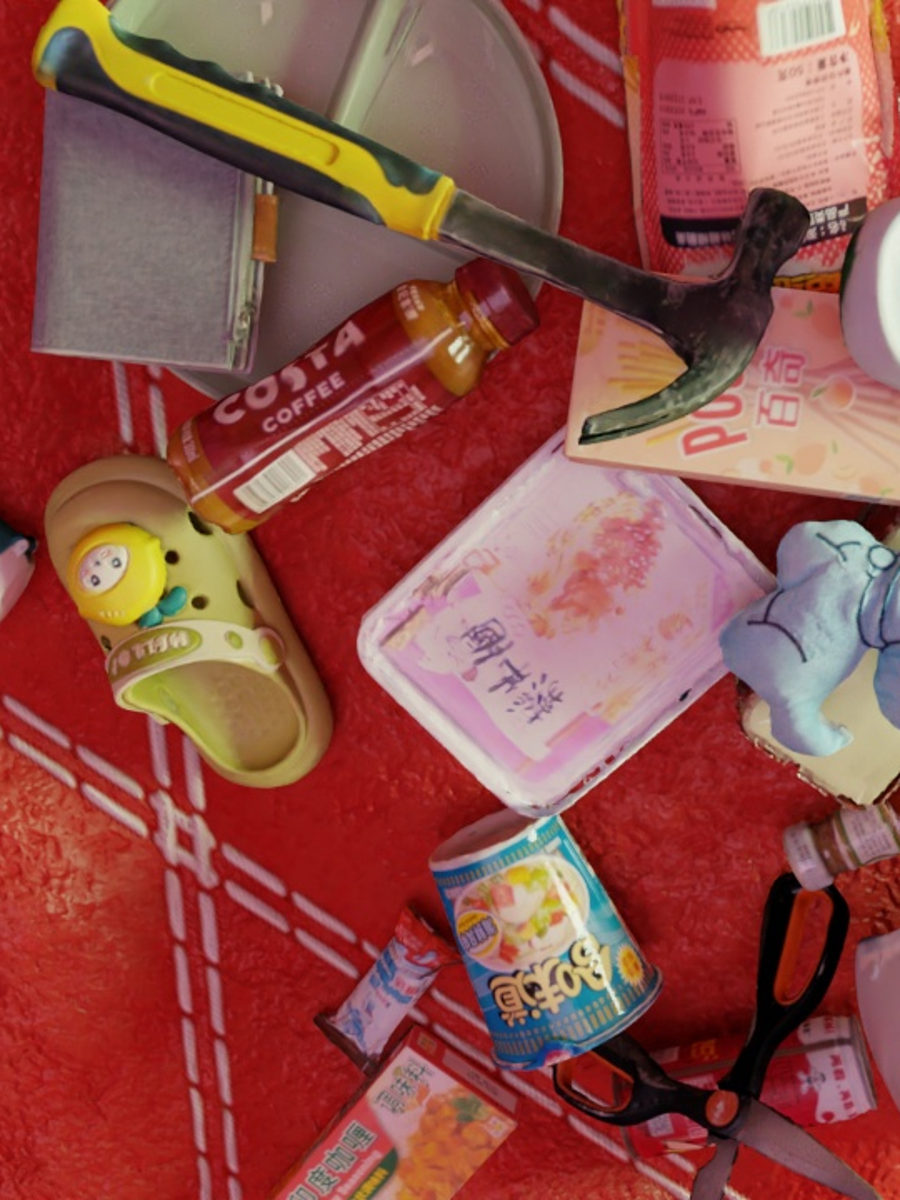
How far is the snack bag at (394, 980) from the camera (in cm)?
83.1
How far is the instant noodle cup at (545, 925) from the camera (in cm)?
77.7
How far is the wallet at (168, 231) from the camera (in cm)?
67.9
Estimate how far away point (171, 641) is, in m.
0.71
